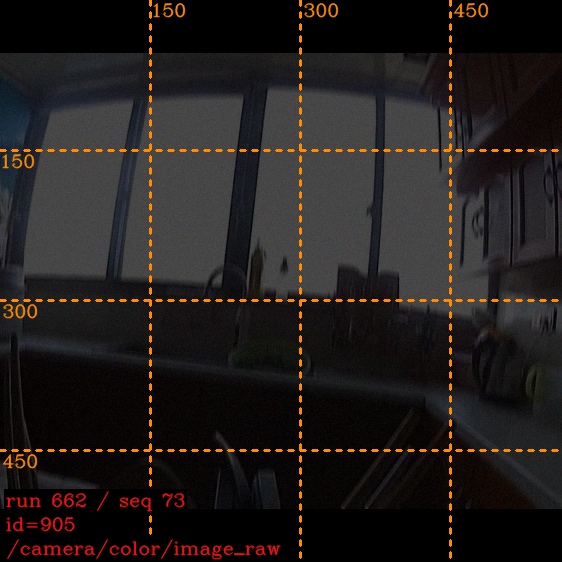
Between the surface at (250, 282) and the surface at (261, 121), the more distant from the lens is the surface at (261, 121).
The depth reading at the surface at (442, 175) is 5.9 feet.
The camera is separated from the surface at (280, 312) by 5.9 feet.
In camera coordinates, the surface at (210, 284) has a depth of 6.0 feet.
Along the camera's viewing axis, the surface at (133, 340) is 6.1 feet out.
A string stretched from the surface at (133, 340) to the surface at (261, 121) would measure 4.3 feet.
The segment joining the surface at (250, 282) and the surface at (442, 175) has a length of 3.3 feet.
